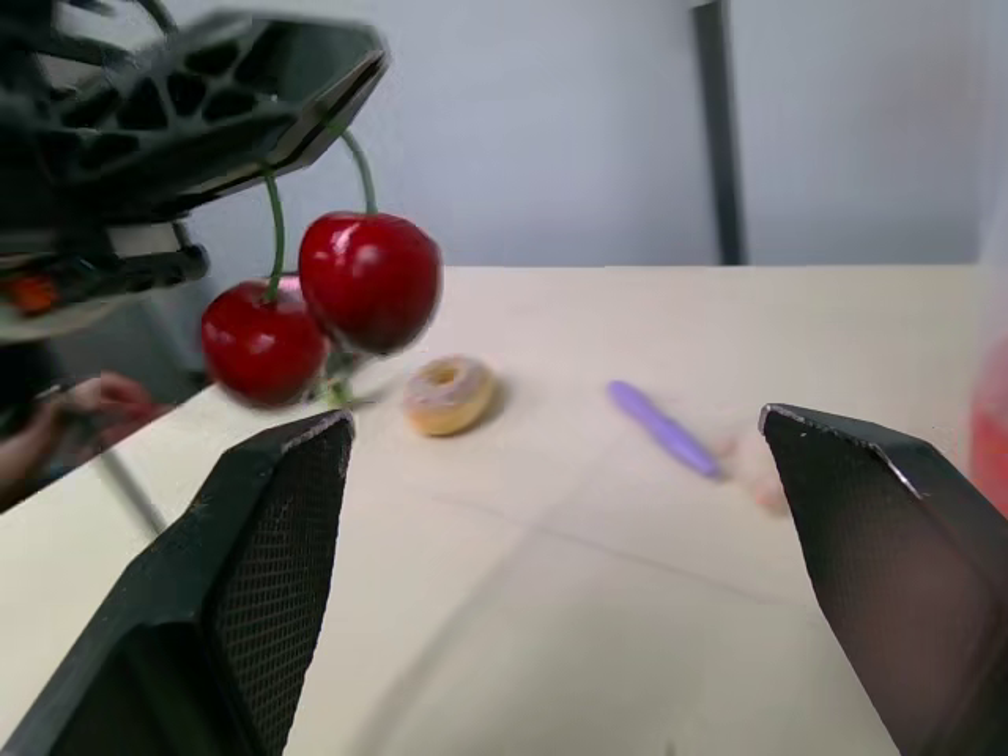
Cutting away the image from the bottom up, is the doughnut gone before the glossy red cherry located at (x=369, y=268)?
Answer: Yes.
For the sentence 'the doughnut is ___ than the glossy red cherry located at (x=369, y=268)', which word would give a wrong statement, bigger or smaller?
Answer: Smaller.
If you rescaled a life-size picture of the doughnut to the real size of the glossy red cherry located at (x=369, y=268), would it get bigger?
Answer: No.
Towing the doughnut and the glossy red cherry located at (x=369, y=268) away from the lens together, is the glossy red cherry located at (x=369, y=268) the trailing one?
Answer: Yes.
